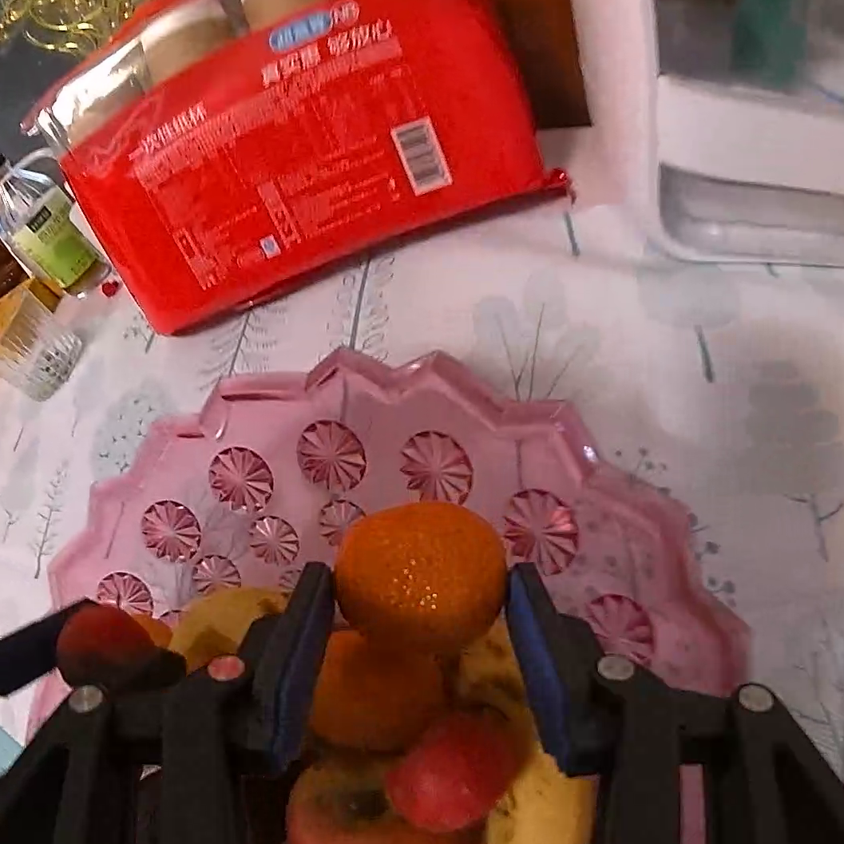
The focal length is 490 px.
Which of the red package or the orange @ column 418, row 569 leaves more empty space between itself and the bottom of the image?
The red package
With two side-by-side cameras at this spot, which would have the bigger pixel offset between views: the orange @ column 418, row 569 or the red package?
The orange
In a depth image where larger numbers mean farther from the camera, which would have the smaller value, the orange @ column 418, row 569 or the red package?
The orange
